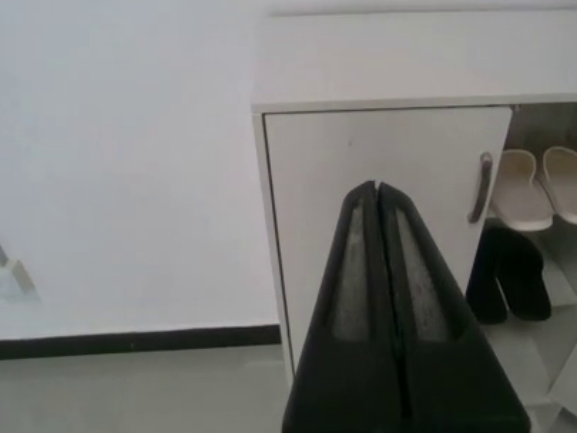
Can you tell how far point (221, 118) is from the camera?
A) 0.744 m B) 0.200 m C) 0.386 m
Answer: A) 0.744 m
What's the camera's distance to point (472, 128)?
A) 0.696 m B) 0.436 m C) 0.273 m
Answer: B) 0.436 m
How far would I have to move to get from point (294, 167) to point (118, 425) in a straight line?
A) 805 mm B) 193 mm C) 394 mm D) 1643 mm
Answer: A) 805 mm
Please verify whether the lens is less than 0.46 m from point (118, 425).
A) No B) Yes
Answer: A) No
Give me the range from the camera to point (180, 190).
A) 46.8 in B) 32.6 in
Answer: B) 32.6 in
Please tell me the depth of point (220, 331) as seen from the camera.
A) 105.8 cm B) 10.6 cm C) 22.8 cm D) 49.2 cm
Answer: A) 105.8 cm
